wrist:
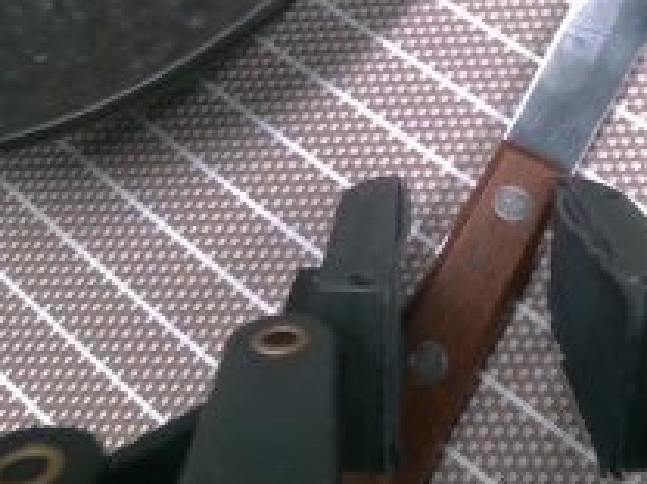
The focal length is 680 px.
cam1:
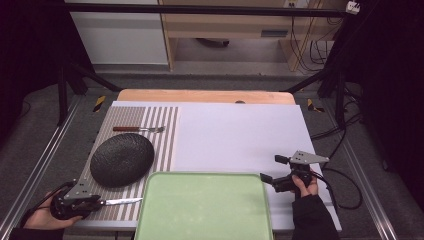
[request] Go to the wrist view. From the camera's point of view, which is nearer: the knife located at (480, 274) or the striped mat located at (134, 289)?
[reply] knife
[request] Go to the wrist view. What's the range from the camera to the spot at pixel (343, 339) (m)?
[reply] 0.07
